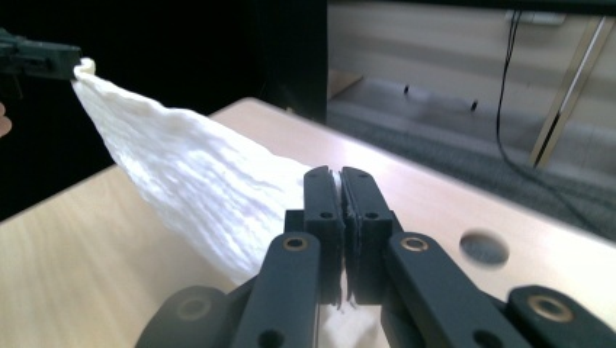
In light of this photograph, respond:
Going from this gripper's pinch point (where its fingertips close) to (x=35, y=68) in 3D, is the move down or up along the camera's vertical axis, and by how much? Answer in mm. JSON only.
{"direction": "up", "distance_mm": 88}

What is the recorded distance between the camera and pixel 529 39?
3.568 feet

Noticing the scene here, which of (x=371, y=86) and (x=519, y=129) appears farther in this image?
(x=371, y=86)

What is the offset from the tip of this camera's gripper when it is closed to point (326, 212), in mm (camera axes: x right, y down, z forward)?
(-4, 3, -32)

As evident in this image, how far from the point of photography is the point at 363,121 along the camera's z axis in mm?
1725

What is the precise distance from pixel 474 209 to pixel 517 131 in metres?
1.381

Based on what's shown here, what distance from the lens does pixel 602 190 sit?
3.887 ft

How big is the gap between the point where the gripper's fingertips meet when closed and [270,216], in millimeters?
63

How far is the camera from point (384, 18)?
1.349 m

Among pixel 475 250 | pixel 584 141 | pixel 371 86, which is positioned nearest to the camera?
pixel 475 250

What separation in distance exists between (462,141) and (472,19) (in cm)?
55.2

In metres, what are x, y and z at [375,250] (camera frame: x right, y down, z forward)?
(0.017, 0.019, 0.077)

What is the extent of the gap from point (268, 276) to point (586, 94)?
145.1 centimetres

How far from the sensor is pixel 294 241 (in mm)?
71

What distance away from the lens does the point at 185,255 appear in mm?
386

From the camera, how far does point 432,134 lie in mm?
1560

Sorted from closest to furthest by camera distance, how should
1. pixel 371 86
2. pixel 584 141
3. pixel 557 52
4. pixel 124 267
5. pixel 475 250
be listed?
1. pixel 475 250
2. pixel 124 267
3. pixel 557 52
4. pixel 584 141
5. pixel 371 86

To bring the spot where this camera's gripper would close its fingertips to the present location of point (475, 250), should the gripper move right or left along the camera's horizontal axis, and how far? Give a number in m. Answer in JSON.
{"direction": "right", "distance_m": 0.176}

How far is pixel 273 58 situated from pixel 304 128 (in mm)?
603

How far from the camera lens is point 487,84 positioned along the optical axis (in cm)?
126.2

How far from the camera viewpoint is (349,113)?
180.4cm

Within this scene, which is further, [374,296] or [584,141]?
[584,141]

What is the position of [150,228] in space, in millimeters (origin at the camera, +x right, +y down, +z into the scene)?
(-214, 75, 428)

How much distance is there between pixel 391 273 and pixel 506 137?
5.536ft

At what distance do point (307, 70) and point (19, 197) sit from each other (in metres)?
0.962

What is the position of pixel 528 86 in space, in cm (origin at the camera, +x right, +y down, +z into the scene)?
(83.1, -33.0, 118.0)
